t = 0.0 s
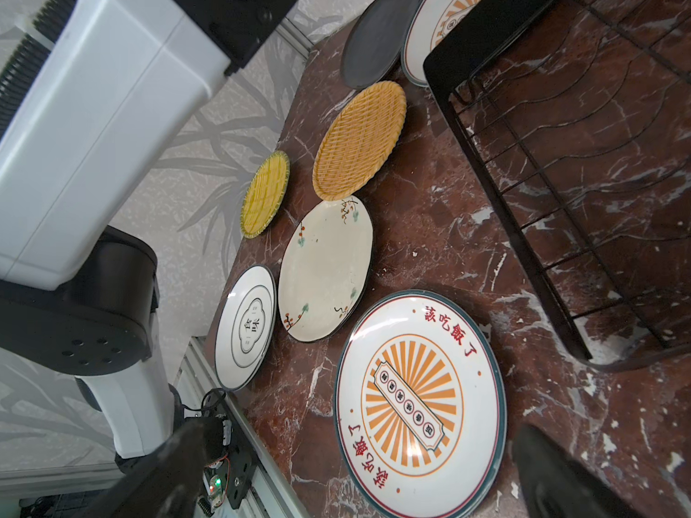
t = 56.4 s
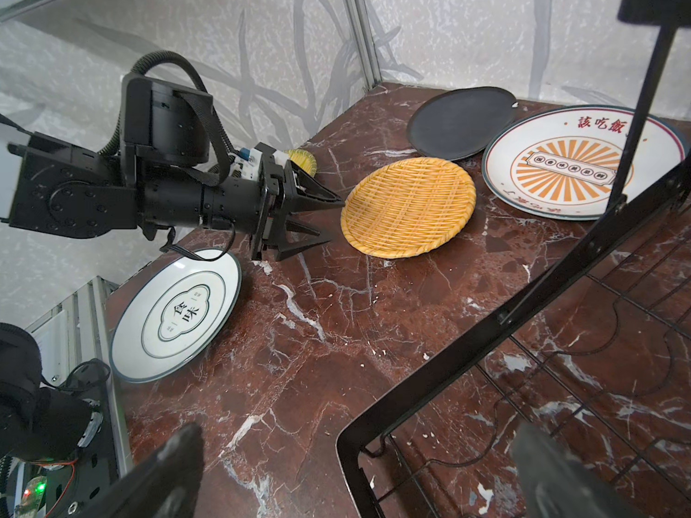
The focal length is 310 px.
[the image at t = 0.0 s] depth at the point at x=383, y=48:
0.49 m
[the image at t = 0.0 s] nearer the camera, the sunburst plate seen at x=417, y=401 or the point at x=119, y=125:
the point at x=119, y=125
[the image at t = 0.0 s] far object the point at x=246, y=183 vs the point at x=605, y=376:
the point at x=246, y=183
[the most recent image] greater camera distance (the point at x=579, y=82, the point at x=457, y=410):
the point at x=579, y=82
